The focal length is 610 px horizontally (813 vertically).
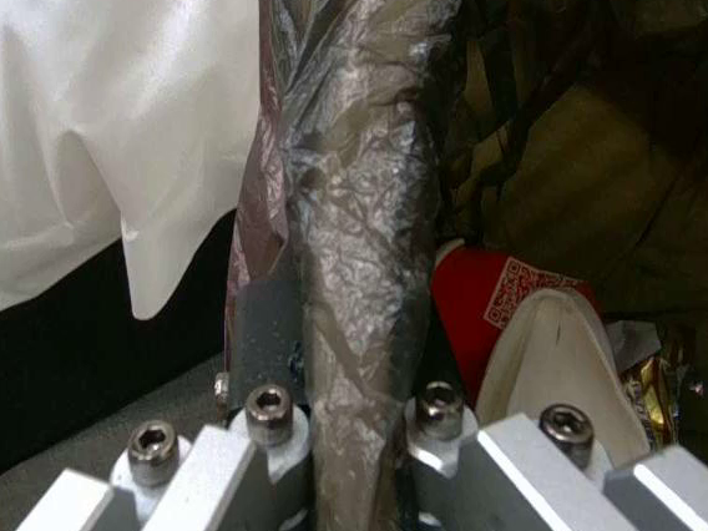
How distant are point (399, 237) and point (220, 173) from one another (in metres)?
0.179

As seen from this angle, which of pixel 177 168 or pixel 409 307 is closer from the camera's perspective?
pixel 409 307

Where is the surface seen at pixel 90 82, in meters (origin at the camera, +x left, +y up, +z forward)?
(0.102, 0.053, 0.222)

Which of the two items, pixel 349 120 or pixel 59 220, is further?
pixel 59 220

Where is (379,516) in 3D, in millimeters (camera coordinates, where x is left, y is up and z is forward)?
(-4, -29, 98)

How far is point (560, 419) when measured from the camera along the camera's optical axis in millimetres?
102

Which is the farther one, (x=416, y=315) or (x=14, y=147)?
(x=14, y=147)

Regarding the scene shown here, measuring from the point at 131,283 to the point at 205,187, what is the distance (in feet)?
0.162

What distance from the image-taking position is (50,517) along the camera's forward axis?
80 millimetres

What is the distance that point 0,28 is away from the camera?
0.714ft

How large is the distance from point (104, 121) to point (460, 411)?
180 mm

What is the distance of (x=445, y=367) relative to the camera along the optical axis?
0.113 meters

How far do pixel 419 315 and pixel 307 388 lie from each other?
0.021m

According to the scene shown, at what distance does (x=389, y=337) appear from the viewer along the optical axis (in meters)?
0.103

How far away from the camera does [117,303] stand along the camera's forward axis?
0.351 meters

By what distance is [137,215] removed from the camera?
25.4 cm

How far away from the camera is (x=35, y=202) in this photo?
26.7 cm

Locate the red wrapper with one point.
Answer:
(489, 312)
